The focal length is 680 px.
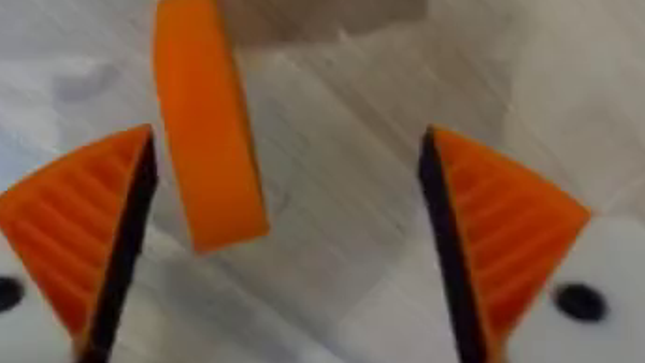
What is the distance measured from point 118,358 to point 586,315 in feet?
0.73

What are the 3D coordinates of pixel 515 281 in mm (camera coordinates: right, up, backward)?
(44, -23, -166)

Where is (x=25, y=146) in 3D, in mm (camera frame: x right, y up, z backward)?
(-110, 13, -245)

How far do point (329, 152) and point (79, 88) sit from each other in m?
0.10

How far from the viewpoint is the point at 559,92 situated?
27.9 cm

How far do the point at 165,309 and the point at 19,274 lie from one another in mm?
152

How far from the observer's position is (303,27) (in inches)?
9.52

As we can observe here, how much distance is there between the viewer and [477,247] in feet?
0.56

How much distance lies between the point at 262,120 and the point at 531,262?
12.2 cm

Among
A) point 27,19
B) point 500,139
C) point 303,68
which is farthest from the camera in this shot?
point 500,139

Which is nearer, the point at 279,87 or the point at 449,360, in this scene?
the point at 279,87

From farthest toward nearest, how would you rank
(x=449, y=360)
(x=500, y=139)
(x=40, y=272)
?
(x=449, y=360) > (x=500, y=139) > (x=40, y=272)

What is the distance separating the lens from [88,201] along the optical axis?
0.567 ft

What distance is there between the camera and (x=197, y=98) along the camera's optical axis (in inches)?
7.40

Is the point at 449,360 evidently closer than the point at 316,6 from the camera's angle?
No

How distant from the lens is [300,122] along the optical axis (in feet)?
0.86

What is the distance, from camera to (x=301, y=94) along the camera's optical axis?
257 mm

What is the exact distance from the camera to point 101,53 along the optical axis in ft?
0.76

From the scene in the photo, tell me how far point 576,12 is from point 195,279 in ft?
0.61

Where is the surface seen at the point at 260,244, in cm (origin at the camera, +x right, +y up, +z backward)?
(-2.6, -2.6, -29.0)

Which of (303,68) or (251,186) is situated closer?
(251,186)

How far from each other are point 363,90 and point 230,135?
3.78 inches

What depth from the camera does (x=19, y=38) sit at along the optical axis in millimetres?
223
